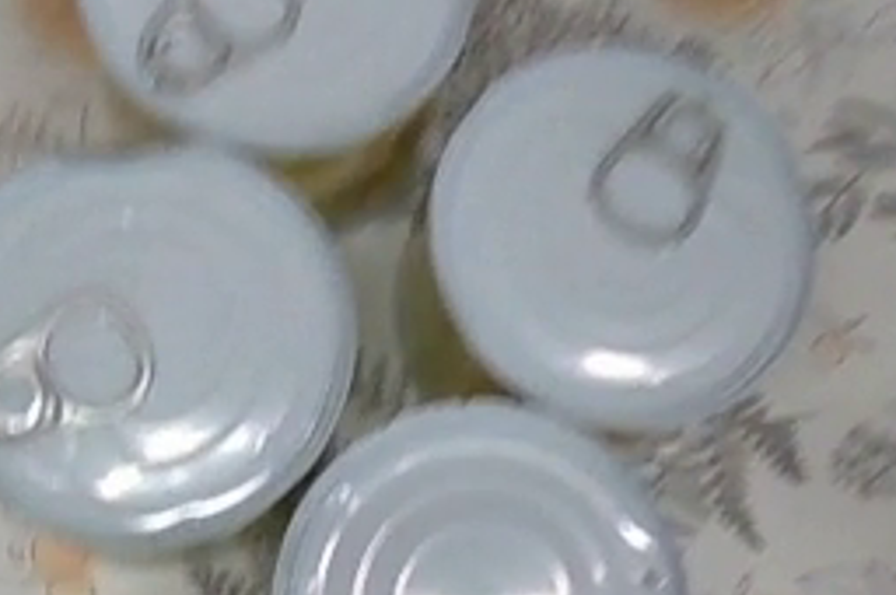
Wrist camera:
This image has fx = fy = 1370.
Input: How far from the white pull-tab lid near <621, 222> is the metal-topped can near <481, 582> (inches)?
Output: 2.8 in
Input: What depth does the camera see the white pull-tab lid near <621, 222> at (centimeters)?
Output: 25.5 cm
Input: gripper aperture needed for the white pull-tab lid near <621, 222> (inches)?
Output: 2.9 in
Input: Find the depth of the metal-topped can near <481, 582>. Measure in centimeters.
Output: 23.9 cm
